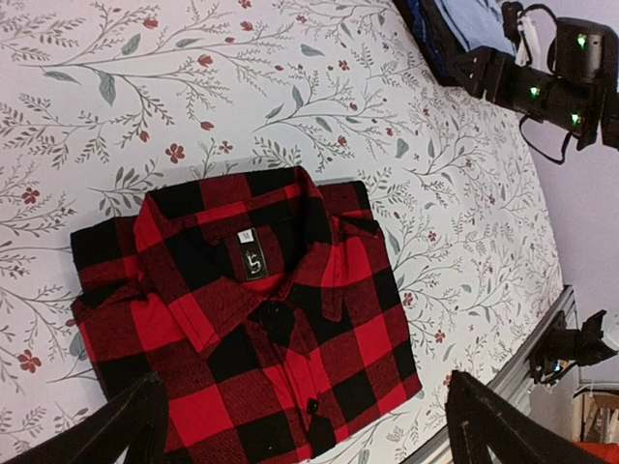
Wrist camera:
fingertip-to-white printed label lateral offset - 45 millimeters to the left
sideways offset of the shirt near x=246, y=287 from fingertips - 44 millimeters to the left
the shirt near x=246, y=287 ahead of fingertips along the approach axis - 129 millimeters
forward end effector travel left to the white printed label - 151 millimeters
